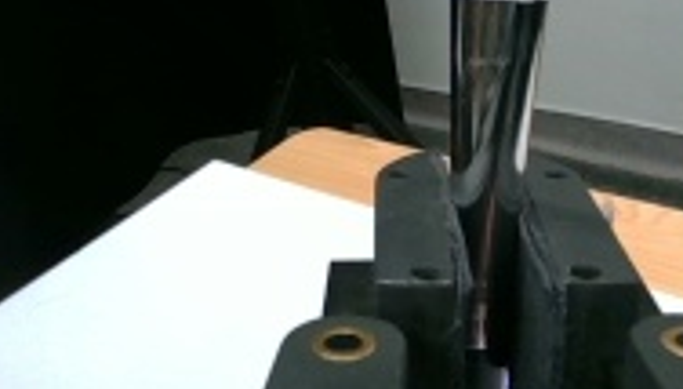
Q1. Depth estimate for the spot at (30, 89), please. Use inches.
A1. 54.0 in.

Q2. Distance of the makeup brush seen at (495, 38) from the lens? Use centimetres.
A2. 8.8 cm.

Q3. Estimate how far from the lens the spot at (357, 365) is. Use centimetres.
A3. 6.8 cm.

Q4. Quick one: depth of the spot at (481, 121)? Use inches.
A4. 3.6 in.

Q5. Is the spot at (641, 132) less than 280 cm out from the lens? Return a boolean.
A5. True

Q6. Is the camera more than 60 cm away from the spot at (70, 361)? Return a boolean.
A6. False

